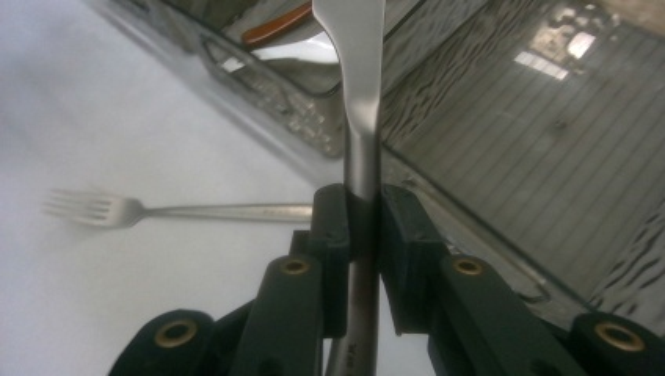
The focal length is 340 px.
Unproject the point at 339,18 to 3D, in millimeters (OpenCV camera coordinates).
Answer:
(2, -42, 84)

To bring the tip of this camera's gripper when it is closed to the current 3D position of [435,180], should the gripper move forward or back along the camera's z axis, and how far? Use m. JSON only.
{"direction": "forward", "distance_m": 0.120}

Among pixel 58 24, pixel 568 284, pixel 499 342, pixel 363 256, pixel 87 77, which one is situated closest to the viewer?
pixel 499 342

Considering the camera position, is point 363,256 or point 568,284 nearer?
point 363,256

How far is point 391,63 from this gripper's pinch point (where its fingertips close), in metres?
0.137

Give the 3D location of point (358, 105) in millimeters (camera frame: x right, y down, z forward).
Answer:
(7, -21, 85)

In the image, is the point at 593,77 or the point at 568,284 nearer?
the point at 568,284

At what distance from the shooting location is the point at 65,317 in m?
0.225

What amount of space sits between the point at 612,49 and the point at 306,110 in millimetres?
249

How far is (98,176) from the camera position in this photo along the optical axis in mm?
268

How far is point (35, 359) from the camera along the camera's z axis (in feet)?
0.710

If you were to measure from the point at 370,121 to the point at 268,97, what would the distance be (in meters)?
0.164

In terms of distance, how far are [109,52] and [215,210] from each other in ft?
0.681

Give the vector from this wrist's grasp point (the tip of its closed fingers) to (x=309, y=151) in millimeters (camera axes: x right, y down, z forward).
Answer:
(-26, -34, 144)

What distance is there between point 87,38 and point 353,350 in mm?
393

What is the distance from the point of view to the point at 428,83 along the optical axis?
20.7cm

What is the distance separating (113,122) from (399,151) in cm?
23.9

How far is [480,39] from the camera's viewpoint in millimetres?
227

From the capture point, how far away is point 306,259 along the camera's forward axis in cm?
7.0

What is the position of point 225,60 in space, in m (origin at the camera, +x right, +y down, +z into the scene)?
(-0.075, -0.090, 0.239)

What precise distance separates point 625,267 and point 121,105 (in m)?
0.384

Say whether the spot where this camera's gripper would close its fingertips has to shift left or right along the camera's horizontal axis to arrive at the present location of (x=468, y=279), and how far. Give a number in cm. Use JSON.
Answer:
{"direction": "right", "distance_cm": 1.7}

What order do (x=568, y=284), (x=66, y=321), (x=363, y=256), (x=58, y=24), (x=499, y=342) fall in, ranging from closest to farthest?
(x=499, y=342) < (x=363, y=256) < (x=568, y=284) < (x=66, y=321) < (x=58, y=24)

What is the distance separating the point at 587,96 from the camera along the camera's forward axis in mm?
249

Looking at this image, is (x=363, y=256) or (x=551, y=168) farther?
(x=551, y=168)

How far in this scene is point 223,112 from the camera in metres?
0.280

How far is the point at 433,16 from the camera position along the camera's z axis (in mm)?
224
